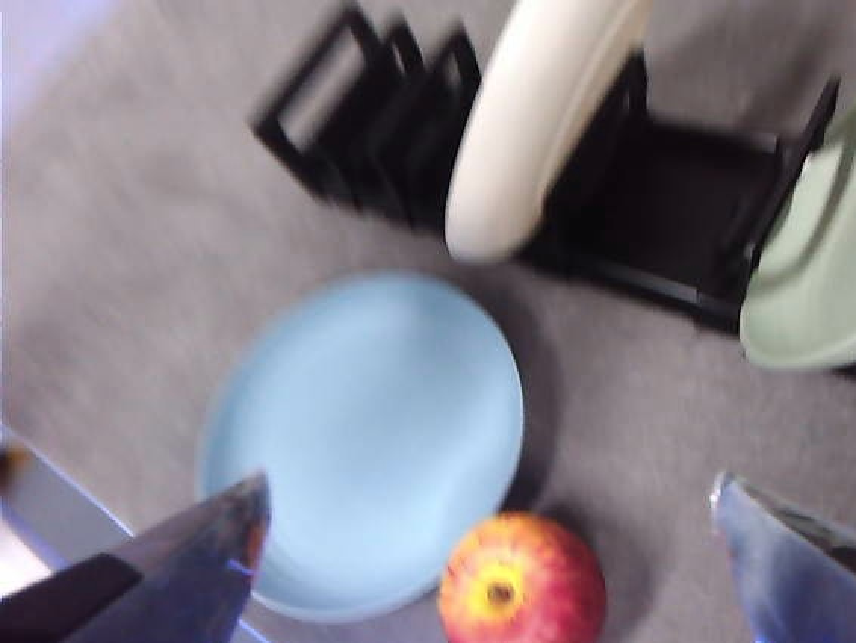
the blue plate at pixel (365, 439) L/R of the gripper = left
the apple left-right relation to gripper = right
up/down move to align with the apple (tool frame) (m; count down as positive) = 0.13
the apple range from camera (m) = 0.29
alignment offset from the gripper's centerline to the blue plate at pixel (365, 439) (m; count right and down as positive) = -0.08, 0.12
